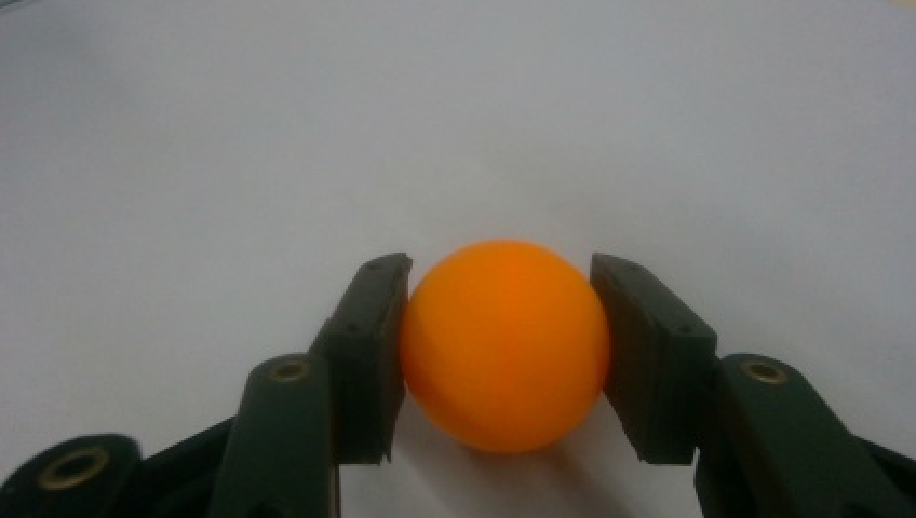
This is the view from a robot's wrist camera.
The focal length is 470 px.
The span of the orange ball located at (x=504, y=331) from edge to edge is 3.7 centimetres.
